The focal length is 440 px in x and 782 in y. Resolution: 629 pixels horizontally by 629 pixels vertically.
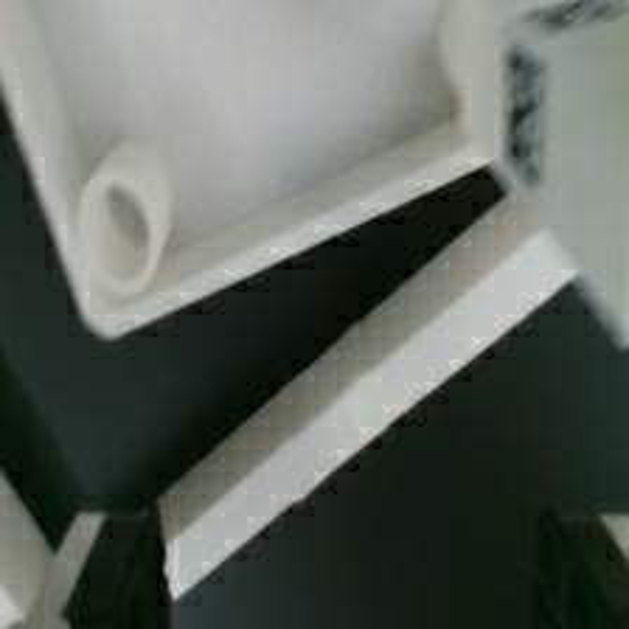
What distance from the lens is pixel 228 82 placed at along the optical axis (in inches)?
7.87

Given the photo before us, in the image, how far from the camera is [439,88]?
0.666 ft

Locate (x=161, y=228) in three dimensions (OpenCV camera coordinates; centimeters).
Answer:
(-6.8, -2.0, 19.2)

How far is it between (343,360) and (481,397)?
0.08m

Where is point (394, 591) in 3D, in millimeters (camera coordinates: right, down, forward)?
(49, 102, 287)

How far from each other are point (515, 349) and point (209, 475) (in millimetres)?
173

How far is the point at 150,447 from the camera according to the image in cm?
25.2

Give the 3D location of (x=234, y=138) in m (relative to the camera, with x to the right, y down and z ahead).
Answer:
(-0.039, -0.045, 0.206)

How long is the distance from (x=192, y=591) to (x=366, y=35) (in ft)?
0.70

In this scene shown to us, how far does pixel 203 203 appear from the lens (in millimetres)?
213

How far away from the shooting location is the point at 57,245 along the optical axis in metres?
0.22

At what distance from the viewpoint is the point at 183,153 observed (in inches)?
8.14

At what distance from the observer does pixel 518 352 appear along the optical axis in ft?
0.80

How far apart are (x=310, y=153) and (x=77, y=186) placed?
0.339 feet

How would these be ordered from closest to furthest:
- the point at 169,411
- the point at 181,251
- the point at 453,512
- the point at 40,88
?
the point at 40,88 < the point at 181,251 < the point at 169,411 < the point at 453,512

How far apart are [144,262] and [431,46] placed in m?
0.14

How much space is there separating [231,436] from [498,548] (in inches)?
6.77

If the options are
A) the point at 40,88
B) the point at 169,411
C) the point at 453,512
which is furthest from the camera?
the point at 453,512

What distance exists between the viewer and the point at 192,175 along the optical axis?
210 mm

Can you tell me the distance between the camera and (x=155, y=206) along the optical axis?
18.9cm

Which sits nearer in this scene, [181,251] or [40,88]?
[40,88]

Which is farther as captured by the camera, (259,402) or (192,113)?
(259,402)
